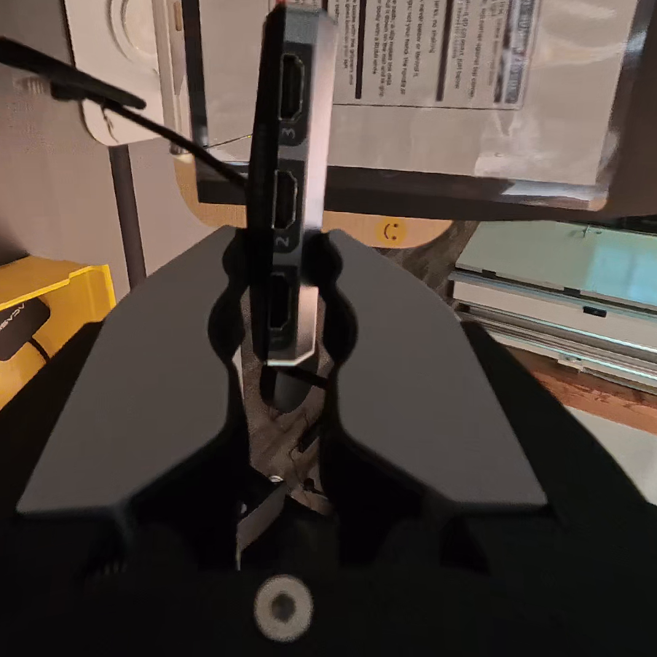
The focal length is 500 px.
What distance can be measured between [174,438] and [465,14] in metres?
0.336

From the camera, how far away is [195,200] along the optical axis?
1.336 ft

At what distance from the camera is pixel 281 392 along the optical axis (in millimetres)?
2242

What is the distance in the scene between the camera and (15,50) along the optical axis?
294mm

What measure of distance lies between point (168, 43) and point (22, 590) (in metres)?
0.369

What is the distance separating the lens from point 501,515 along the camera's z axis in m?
0.068

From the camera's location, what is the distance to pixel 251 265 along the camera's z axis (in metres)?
0.126

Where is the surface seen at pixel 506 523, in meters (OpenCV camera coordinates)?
(0.021, 0.023, 0.068)

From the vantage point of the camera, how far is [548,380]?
113.81 inches

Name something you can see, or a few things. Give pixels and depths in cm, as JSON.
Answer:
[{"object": "switch", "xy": [291, 158], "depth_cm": 11.4}, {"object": "sheet", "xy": [422, 5], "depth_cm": 30.4}]

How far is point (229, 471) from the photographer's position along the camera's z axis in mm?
75

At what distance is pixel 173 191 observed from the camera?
1.823ft

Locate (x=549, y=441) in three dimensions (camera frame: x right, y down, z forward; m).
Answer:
(0.031, 0.015, 0.077)
